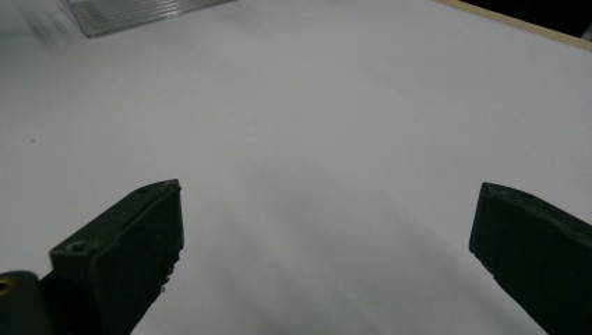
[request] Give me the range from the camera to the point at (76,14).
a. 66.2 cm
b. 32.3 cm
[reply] b
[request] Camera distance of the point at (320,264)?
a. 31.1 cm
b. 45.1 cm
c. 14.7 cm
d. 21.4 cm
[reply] c
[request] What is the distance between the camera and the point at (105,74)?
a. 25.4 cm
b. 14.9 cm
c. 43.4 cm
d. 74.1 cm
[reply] a
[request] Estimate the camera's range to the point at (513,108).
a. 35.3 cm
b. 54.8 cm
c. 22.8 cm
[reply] c
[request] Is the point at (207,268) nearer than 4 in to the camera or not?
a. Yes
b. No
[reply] b
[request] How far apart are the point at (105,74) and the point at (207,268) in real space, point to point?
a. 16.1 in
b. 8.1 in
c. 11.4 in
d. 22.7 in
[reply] b
